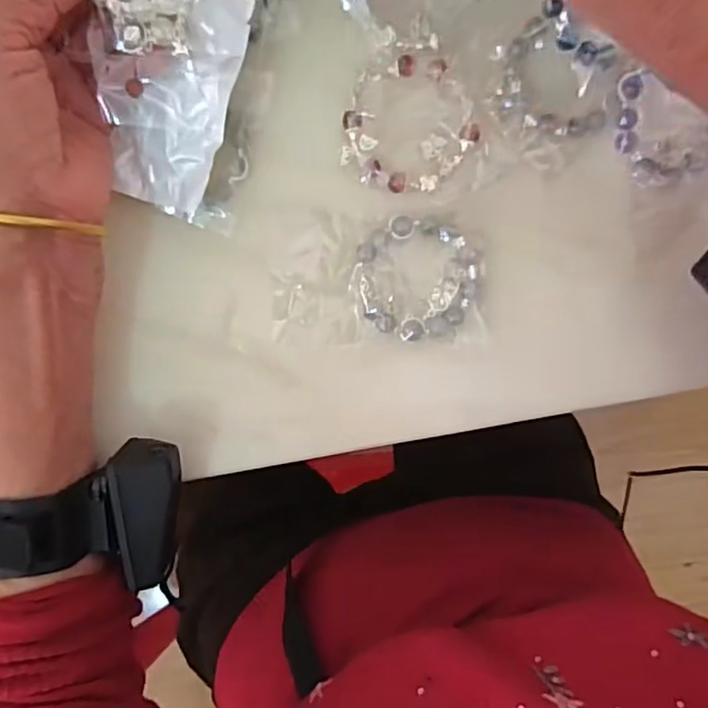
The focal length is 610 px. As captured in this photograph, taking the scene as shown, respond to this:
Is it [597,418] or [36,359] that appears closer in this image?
[36,359]

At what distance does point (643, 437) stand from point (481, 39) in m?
1.145

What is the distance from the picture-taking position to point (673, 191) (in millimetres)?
314

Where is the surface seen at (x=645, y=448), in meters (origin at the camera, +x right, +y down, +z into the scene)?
(0.597, 0.199, 1.277)

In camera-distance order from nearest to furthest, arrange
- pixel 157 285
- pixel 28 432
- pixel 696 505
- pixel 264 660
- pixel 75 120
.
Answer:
pixel 28 432 → pixel 75 120 → pixel 157 285 → pixel 264 660 → pixel 696 505

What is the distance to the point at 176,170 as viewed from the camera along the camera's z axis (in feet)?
0.955

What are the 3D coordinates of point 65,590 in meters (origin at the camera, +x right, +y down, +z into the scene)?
(-0.129, 0.105, 0.257)

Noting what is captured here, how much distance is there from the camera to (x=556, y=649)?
0.266 meters

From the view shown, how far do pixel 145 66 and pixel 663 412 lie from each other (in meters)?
1.236

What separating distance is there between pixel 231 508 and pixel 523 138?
0.353 meters

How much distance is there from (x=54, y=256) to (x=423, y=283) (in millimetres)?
167

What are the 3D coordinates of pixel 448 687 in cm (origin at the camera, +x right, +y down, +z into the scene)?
(4.2, 14.9, 26.1)

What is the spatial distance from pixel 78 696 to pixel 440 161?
0.982ft

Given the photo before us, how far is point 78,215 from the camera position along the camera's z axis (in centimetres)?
26.1

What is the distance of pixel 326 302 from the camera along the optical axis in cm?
30.7

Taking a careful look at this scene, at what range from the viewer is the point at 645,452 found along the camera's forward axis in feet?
4.191

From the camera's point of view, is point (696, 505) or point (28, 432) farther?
point (696, 505)

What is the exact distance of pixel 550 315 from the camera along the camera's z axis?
1.023ft

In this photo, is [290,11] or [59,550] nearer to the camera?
[59,550]

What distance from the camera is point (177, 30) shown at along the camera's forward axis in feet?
0.849

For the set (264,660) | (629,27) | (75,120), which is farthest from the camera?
(264,660)

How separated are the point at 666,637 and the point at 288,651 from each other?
216mm

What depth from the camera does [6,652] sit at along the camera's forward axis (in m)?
0.240
